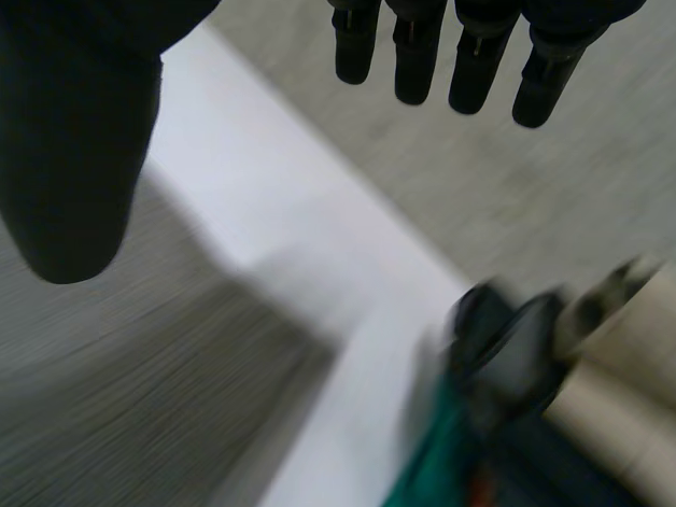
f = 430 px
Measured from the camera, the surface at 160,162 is 350mm away.
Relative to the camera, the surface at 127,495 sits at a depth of 181mm.
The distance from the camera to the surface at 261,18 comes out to 609mm.
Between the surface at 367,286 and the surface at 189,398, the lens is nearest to the surface at 189,398.
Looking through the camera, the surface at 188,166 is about 375mm away.
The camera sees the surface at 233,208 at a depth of 377mm.
